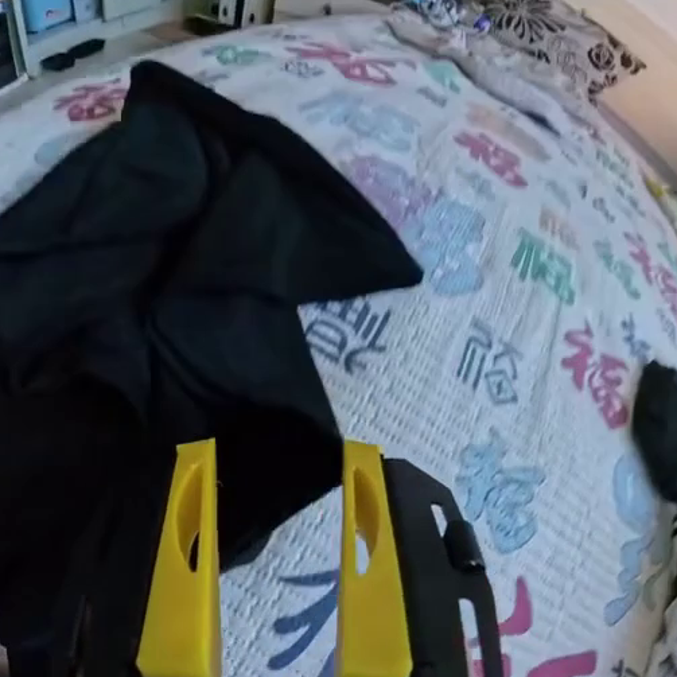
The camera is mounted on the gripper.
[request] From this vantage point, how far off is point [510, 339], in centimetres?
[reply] It's about 37.0 centimetres away.
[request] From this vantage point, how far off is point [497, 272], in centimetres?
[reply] It's about 41.9 centimetres away.
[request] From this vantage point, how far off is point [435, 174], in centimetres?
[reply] It's about 49.3 centimetres away.
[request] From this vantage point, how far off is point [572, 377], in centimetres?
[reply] It's about 37.5 centimetres away.
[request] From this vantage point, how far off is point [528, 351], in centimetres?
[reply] It's about 37.1 centimetres away.
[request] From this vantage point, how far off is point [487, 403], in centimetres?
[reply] It's about 32.1 centimetres away.
